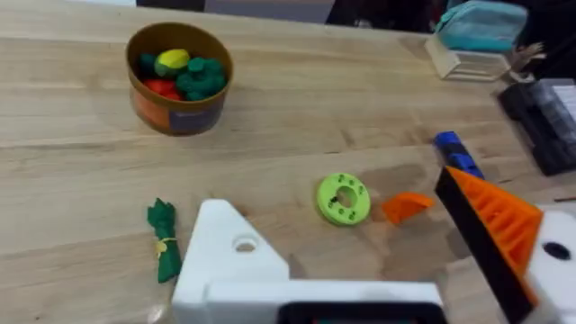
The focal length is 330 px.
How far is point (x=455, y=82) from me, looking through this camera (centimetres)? About 80.7 centimetres.
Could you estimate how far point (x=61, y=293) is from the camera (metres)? 0.365 metres.
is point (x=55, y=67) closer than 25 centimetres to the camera no
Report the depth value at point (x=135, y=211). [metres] 0.431 metres from the camera.
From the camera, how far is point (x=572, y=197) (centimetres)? About 74.5 centimetres.
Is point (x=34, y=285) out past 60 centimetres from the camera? no
